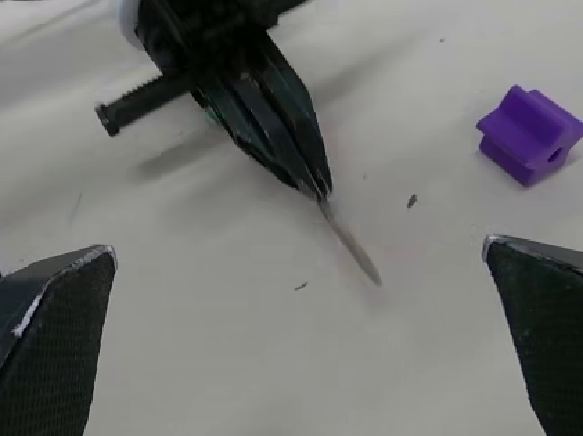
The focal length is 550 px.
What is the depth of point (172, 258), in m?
0.236
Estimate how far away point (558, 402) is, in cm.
8.1
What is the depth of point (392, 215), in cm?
22.9
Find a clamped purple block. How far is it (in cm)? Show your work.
Location: (531, 133)
Opposite edges: (496, 111), (564, 162)
Apparent span = sqrt((564 - 496)^2 + (162 - 111)^2) = 85 px
Real span: about 3.5 cm
Distance from the camera = focal length * real span / apparent span = 550 * 3.5 / 85 = 22.6 cm
